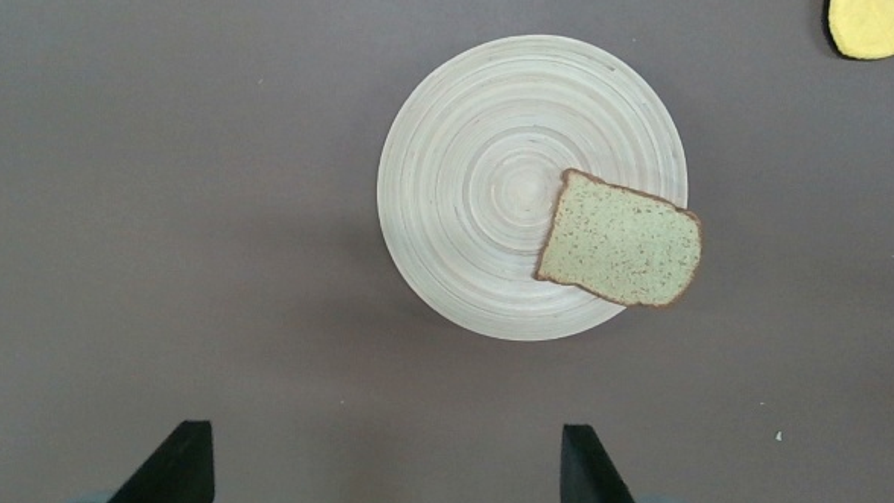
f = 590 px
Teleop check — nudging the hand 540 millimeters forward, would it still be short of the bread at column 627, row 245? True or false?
False.
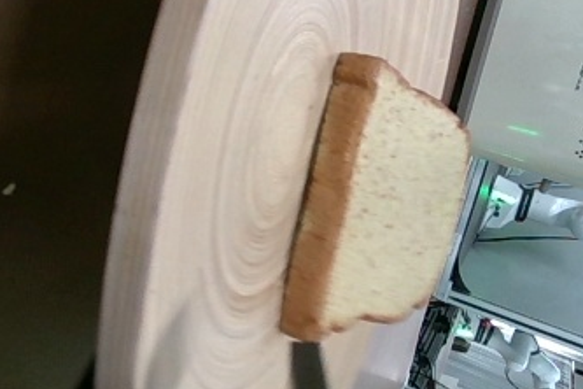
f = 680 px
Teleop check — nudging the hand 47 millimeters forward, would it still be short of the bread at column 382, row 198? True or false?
True.
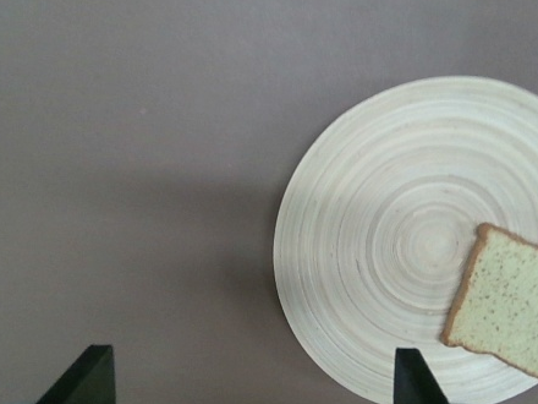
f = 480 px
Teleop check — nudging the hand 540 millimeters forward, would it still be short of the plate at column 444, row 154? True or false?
False.
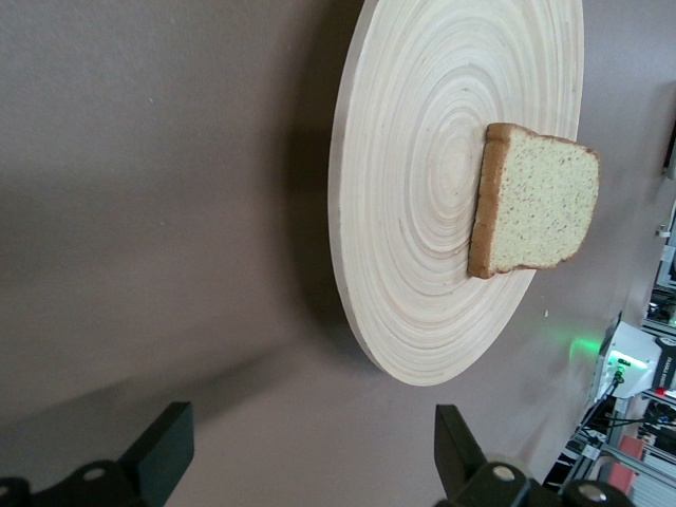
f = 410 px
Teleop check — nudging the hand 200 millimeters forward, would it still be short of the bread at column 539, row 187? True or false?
False.
